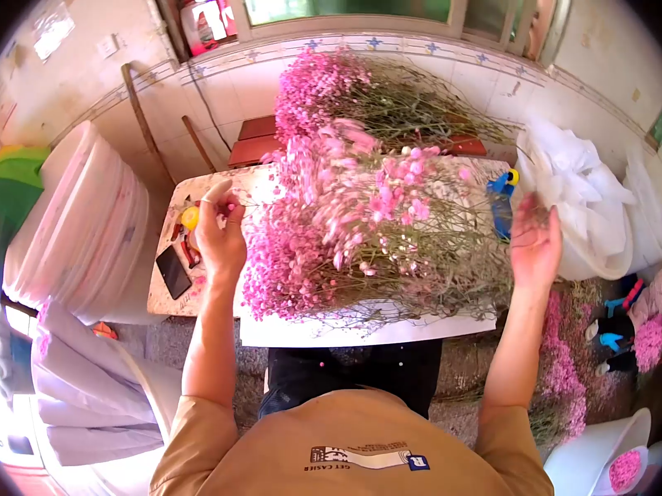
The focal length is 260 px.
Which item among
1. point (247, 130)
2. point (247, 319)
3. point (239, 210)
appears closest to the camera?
point (239, 210)

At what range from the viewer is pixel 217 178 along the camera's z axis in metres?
0.766

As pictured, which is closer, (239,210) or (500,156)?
(239,210)

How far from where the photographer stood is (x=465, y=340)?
1037mm

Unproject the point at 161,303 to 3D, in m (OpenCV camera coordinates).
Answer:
(-0.485, 0.153, 0.601)

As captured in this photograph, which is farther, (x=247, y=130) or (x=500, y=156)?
(x=500, y=156)

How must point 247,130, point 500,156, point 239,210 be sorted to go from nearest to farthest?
point 239,210 < point 247,130 < point 500,156

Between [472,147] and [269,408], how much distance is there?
1.003 meters

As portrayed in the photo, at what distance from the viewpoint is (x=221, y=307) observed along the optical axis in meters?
0.325

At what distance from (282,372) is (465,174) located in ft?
2.557

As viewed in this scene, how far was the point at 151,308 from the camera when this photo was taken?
600 millimetres

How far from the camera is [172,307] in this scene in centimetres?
59.6

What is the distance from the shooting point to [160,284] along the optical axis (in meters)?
0.614

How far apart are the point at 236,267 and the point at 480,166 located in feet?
2.671

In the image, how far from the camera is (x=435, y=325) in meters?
0.494

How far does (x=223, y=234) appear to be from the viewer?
1.031 feet

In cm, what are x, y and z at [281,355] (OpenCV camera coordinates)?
(-12.5, 27.0, 59.4)

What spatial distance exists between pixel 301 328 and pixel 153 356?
4.084 feet

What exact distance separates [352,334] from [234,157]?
2.251 ft

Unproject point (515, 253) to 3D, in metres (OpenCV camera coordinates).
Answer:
(0.270, 0.006, 0.303)

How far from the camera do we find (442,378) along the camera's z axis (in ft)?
3.279

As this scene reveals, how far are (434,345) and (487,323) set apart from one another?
177 millimetres
